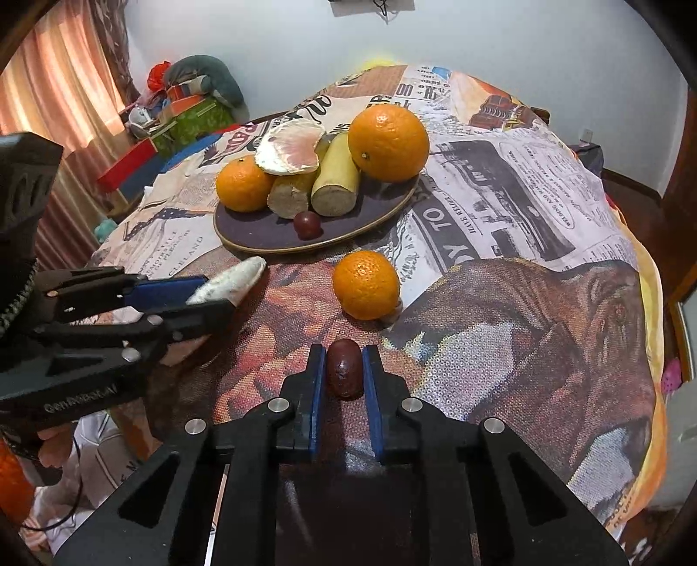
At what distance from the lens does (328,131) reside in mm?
405

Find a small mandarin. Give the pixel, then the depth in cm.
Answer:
[365,285], 13.0 cm

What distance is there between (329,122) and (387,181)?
1.065 feet

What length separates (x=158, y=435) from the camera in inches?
4.63

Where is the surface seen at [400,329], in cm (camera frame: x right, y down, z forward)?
(3.2, 2.2, 14.0)

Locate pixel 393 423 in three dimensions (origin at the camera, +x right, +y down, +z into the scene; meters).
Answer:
(0.016, 0.040, 0.073)

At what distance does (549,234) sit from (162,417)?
0.32 m

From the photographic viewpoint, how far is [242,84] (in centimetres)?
125.9

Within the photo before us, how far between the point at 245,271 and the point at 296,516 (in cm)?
13.7

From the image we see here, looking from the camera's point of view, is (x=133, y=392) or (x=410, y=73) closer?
(x=133, y=392)

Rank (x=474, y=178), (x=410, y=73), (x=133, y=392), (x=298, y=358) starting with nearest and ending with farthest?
(x=133, y=392) < (x=298, y=358) < (x=474, y=178) < (x=410, y=73)

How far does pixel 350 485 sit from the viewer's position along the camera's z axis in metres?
0.09

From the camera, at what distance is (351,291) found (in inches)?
5.24

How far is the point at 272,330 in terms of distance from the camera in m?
0.15

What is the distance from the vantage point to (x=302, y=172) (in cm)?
19.0

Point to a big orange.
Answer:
(387, 142)

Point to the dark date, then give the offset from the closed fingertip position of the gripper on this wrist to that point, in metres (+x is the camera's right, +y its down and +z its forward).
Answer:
(344, 368), offset (0.001, -0.001, -0.013)

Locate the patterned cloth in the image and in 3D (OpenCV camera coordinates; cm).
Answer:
(522, 218), at (15.0, -5.8, 17.9)

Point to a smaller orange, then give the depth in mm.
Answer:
(244, 185), 211 mm

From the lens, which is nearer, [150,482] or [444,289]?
[150,482]

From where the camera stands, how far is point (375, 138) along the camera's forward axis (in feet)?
0.57

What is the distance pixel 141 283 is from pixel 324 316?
0.367 feet
